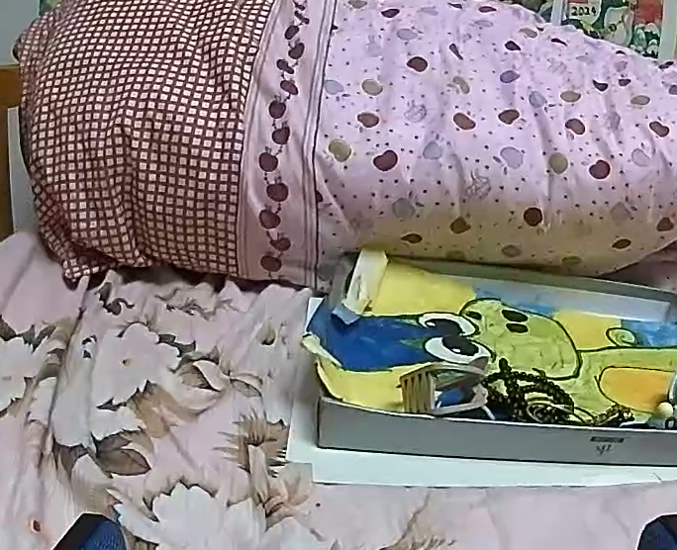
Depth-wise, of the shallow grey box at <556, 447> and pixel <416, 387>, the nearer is the shallow grey box at <556, 447>.
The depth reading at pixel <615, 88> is 54.4 cm.
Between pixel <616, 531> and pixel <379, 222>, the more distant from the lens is pixel <379, 222>.
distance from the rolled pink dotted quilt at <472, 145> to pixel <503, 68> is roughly 11.2 cm
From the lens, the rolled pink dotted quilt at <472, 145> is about 50.4 cm away.
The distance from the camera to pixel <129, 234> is 55.0 cm.
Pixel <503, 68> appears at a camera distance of 55.2 cm.
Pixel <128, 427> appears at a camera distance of 35.2 cm.
